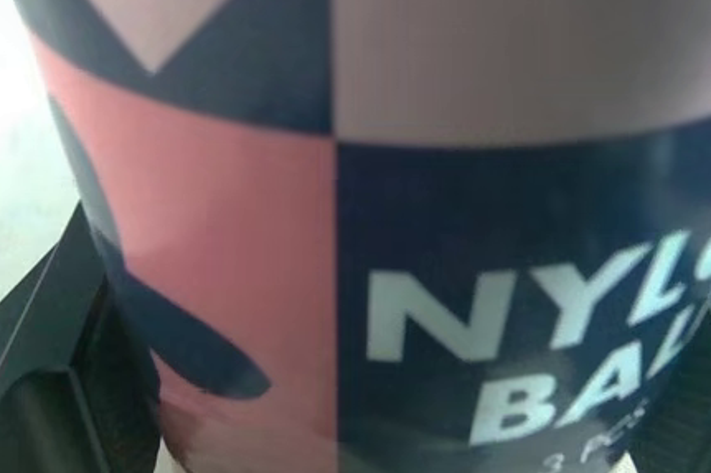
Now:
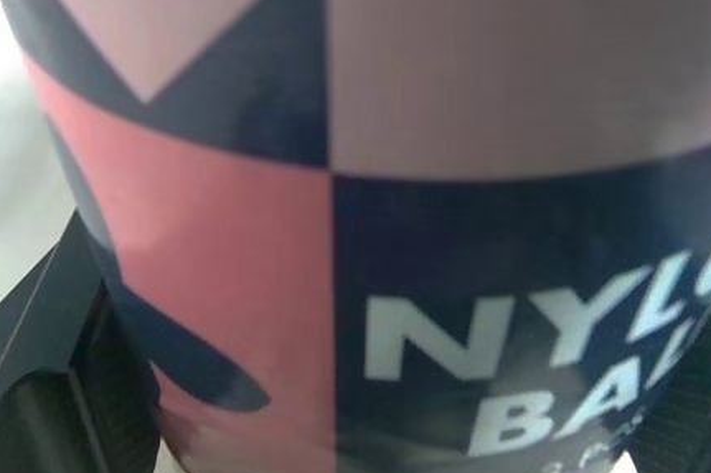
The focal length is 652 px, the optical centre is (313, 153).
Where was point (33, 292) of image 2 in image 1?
on the gripper
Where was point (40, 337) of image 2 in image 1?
on the gripper
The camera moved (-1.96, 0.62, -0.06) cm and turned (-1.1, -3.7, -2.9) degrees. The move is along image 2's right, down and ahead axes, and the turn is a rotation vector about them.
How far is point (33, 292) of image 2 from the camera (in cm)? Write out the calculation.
Same point in image 1: it moves with the camera, so can't triangulate
Depth by eye ≈ 6.4 cm
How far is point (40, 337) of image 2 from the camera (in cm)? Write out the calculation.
Same point in image 1: it moves with the camera, so can't triangulate
Depth by eye ≈ 6.0 cm
